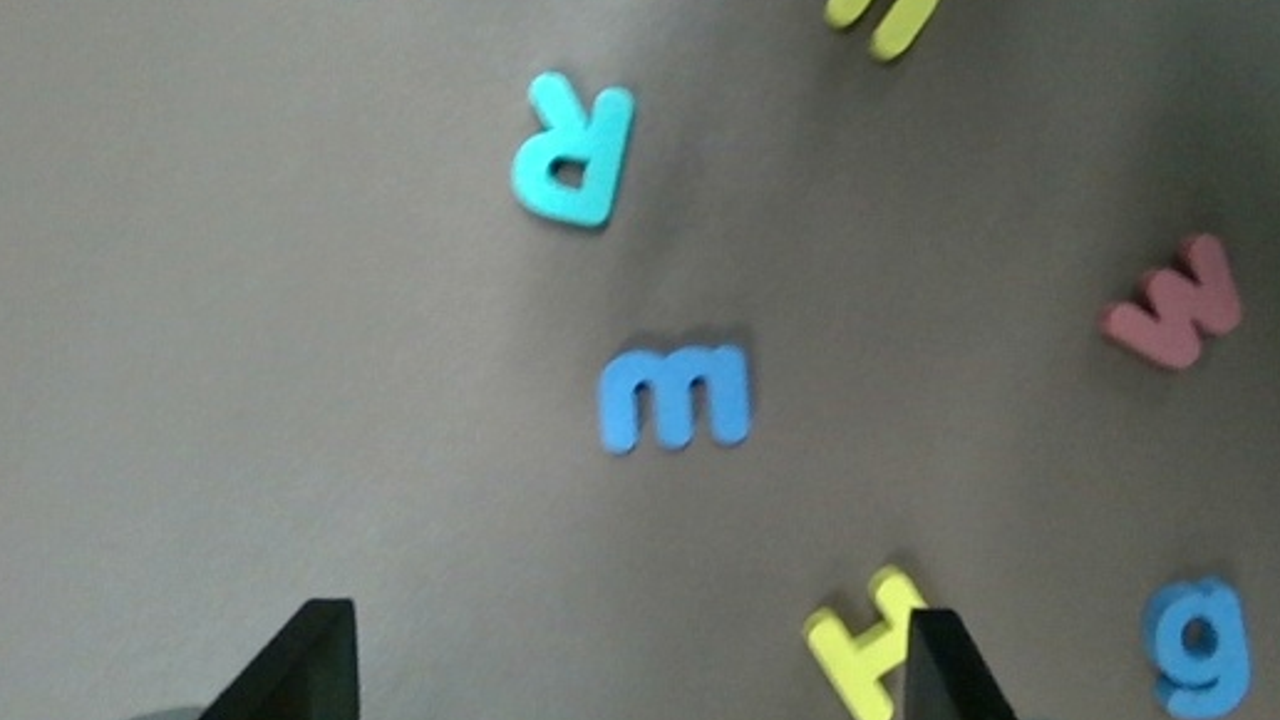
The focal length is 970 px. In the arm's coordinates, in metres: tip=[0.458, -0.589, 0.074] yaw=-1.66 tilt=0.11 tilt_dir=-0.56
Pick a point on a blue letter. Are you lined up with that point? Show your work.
Blue letter: at (715, 368)
Spot straight below the gripper: (637, 538)
Gap right in the picture ≈ 0.020 m
Gap up in the picture ≈ 0.044 m
Picture right, in the arm's axes = (cos(yaw), sin(yaw)) = (cos(-1.66), sin(-1.66)) = (-0.089, -0.996)
Picture up, in the arm's axes = (-sin(yaw), cos(yaw)) = (0.996, -0.089)
Move = gap right × picture right + gap up × picture up = 0.020 × (-0.089, -0.996) + 0.044 × (0.996, -0.089) = (0.042, -0.024) m
New position = tip + move = (0.458, -0.589) + (0.042, -0.024) = (0.500, -0.613) m
Length of the move = √(0.042² + (-0.024)²) = 0.048 m
Lined up (within 0.02 m)? 0.048 ≥ 0.02, so no
